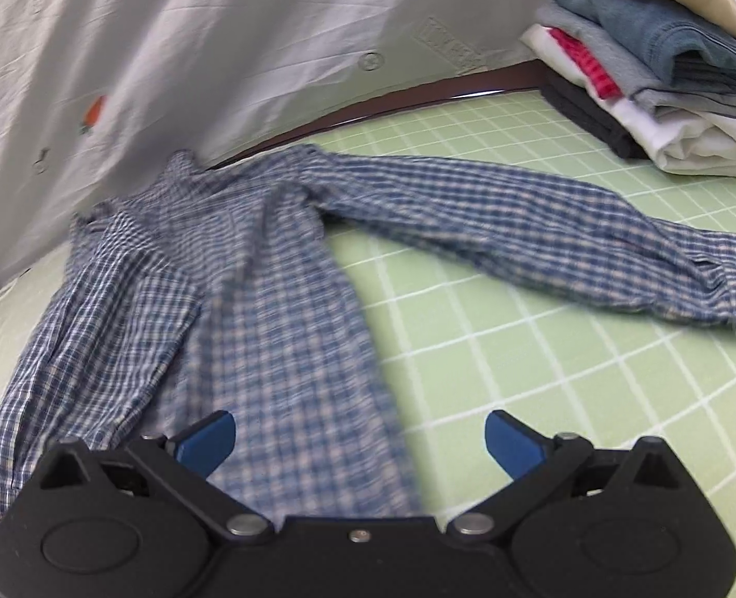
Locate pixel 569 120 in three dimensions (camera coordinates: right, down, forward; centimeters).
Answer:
(25.3, -22.8, 40.5)

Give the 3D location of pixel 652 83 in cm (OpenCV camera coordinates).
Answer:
(25.2, -19.6, 23.5)

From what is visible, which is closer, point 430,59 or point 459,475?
point 459,475

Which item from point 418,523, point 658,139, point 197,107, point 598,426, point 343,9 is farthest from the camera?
point 197,107

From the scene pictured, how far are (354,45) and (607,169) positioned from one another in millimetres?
334

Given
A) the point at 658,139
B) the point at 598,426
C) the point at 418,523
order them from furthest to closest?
1. the point at 658,139
2. the point at 598,426
3. the point at 418,523

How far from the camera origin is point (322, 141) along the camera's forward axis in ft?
1.604

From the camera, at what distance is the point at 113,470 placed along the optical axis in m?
0.070

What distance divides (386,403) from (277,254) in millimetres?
175

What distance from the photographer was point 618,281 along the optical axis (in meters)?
0.210

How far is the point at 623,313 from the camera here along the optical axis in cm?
19.7

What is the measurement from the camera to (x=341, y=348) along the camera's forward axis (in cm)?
22.5

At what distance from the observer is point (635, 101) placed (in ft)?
0.871

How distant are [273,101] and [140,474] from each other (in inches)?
20.03

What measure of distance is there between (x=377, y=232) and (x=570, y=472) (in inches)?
9.64

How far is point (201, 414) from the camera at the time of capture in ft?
0.696

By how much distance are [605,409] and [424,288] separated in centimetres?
13.4

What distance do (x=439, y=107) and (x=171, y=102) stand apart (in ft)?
1.239

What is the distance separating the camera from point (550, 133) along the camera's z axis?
383mm

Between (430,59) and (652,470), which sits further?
(430,59)

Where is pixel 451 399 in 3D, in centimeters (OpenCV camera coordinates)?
(4.2, 5.0, 18.8)

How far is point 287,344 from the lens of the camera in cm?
23.8

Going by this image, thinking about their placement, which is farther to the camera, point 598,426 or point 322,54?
point 322,54
